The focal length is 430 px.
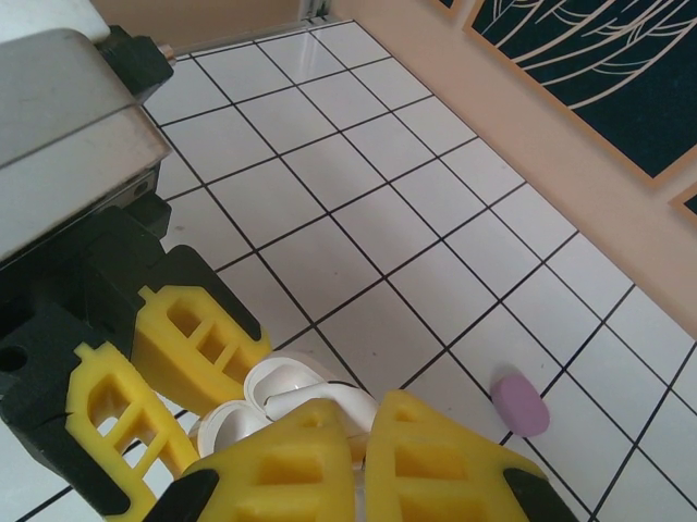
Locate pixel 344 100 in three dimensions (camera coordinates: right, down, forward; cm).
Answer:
(-0.5, -23.5, 61.1)

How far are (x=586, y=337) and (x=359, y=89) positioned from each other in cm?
45.3

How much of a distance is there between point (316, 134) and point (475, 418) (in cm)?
38.7

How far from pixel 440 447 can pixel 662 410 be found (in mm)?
545

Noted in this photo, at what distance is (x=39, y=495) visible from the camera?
0.300m

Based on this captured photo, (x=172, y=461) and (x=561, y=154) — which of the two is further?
(x=561, y=154)

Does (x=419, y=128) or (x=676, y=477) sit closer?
(x=676, y=477)

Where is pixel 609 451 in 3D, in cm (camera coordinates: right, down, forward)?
(26.6, 19.0, 43.3)

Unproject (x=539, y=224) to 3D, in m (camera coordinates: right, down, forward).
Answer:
(0.260, -0.056, 0.582)

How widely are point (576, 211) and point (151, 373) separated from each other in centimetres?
60.8

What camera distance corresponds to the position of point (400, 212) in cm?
52.8

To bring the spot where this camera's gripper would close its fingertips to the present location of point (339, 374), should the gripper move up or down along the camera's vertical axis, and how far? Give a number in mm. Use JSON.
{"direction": "down", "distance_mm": 68}

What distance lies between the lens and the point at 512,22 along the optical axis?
0.545m

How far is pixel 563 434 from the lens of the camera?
0.430 m

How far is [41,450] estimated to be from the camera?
0.306 feet

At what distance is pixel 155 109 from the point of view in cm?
51.1

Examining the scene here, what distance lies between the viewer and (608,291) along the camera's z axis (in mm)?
550

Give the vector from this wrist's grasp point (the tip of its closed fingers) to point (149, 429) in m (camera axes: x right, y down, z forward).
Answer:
(-0.055, 0.009, 0.020)

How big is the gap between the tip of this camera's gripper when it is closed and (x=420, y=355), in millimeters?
353

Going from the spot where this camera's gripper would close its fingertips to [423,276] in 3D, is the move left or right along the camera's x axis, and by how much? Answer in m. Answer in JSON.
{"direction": "right", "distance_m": 0.083}

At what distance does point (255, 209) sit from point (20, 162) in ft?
1.299

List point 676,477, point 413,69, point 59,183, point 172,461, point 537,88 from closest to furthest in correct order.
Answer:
point 59,183 < point 172,461 < point 676,477 < point 537,88 < point 413,69

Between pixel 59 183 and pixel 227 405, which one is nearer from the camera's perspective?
pixel 59 183

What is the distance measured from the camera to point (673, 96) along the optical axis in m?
0.459

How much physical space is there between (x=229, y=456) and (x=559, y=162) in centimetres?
62.2

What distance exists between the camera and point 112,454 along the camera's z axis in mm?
102

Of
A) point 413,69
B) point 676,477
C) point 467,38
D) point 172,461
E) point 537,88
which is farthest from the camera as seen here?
point 413,69
